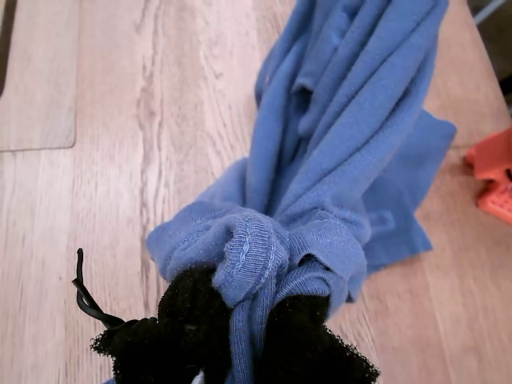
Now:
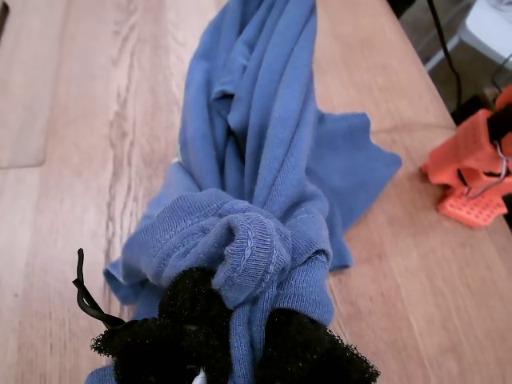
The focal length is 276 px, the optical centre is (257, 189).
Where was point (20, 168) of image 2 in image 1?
[52, 150]
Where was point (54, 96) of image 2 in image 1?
[78, 69]
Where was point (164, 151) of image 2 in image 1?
[193, 134]
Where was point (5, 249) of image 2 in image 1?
[45, 233]
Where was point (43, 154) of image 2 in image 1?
[73, 134]
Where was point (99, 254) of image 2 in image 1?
[135, 240]
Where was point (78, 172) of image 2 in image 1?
[109, 155]
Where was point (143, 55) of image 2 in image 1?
[169, 19]
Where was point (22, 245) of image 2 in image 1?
[61, 229]
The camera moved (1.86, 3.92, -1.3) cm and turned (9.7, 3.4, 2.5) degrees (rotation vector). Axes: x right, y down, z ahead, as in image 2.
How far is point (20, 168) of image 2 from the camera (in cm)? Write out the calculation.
Same point in image 1: (52, 150)
Lens distortion: small
With the camera's turn undone = (52, 150) rotated by (-9.7, -3.4, -2.5) degrees = (26, 206)
Shift in y = 206 − 168 = 38 px
Pixels from centre = 206 − 189 = 17 px
Depth = (focal length × move down − pixels from centre × move ahead) / shift = (276 × 3.92 − 17 × (-1.3)) / 38 = (1081.92 − (-22.1)) / 38 = 1104.02 / 38 = 29.1 cm
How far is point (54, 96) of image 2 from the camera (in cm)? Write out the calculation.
Same point in image 1: (78, 69)
Lens distortion: small
With the camera's turn undone = (78, 69) rotated by (-9.7, -3.4, -2.5) degrees = (61, 126)
Shift in y = 126 − 96 = 30 px
Pixels from centre = 126 − 189 = -63 px
Depth = (focal length × move down − pixels from centre × move ahead) / shift = (276 × 3.92 − (-63) × (-1.3)) / 30 = (1081.92 − 81.9) / 30 = 1000.02 / 30 = 33.3 cm
